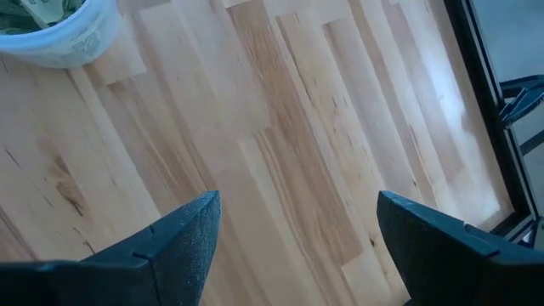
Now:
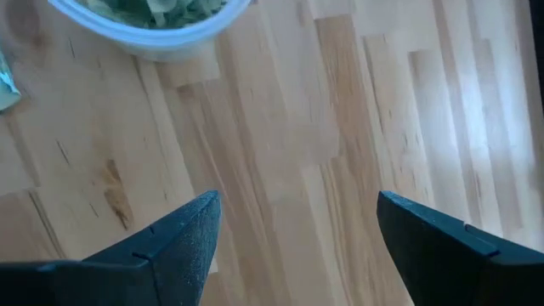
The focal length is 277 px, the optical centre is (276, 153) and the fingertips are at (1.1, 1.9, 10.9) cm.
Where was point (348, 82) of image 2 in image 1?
[269, 58]
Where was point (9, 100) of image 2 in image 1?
out of view
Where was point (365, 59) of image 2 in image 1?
[282, 36]
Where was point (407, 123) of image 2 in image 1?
[333, 89]
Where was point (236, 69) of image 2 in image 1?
[160, 61]
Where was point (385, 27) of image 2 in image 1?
[296, 5]
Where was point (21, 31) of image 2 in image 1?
out of view
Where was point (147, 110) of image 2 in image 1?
[83, 108]
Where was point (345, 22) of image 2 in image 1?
[257, 5]
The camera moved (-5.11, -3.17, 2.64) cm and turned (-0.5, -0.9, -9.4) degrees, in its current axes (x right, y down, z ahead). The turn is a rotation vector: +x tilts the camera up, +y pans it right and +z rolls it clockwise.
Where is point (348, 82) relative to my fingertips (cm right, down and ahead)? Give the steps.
Same point in image 1: (269, 58)
Lens distortion: small
With the camera's turn undone = (269, 58) rotated by (0.5, 0.9, 9.4) degrees = (289, 56)
Shift in x = 289 - 348 = -59 px
Pixels from centre = 289 - 276 = 13 px
Depth = (focal length * move right - pixels from centre * move ahead) / shift = (277 * (-5.11) - 13 * 2.64) / (-59) = (-1415.47 - 34.32) / (-59) = -1449.79 / (-59) = 24.6 cm
Right of the camera = (x - centre x) * depth / focal length = (348 - 276) * 24.6 / 277 = 6.4 cm
Down from the camera = (y - centre y) * depth / focal length = (82 - 153) * 24.6 / 277 = -6.3 cm
From the fingertips = (right, down, depth) - fingertips = (6.4, -6.3, 24.6) - (1.1, 1.9, 10.9) = (5.3, -8.2, 13.7) cm
Is that point where the fingertips would close? no
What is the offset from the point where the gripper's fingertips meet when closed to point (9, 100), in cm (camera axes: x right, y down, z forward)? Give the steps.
Same point in image 1: out of view, so can't triangulate
Depth ~ 16.5 cm
Right of the camera ~ -16.1 cm
Down from the camera ~ -3.2 cm
From the fingertips = (right, down, depth) - fingertips = (-16.1, -3.2, 16.5) - (1.1, 1.9, 10.9) = (-17.2, -5.1, 5.6) cm
Is that point where the fingertips would close? no
